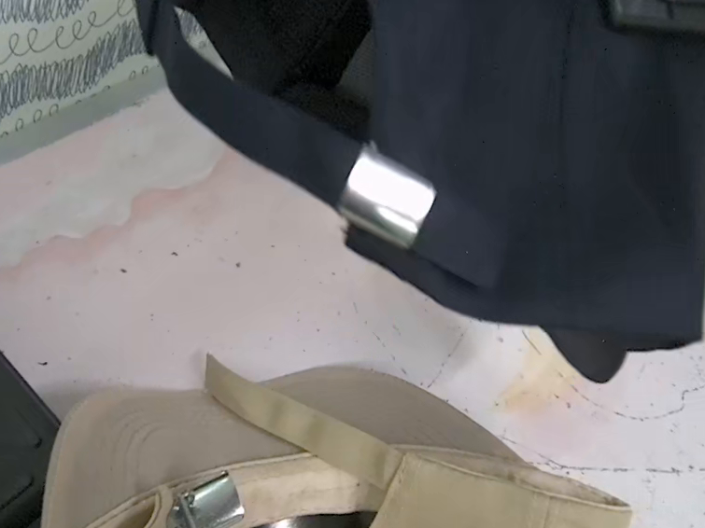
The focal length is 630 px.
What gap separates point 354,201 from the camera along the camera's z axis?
0.521 ft

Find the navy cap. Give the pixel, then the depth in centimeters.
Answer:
[528,36], 18.6 centimeters

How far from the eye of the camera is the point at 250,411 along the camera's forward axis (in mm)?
301

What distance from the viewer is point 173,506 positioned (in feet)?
0.70

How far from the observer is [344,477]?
26.9cm

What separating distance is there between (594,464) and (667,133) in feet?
0.71

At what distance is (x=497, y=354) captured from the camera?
1.232 ft

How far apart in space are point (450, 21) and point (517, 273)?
66 mm

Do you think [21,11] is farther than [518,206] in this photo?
Yes

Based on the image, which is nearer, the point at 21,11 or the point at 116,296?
the point at 116,296

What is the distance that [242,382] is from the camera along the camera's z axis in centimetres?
31.4

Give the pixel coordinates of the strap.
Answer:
(237, 86)

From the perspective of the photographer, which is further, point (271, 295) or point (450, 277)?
point (271, 295)

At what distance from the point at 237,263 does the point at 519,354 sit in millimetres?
179

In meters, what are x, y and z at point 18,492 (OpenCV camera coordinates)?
(-0.128, 0.082, 0.230)

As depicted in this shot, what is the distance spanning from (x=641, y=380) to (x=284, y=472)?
236 millimetres

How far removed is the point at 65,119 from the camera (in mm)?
455

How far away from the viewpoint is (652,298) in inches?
6.86

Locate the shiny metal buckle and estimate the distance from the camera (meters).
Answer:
(387, 194), 0.159 meters

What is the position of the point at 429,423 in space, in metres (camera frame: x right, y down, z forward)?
(0.036, 0.072, 0.292)
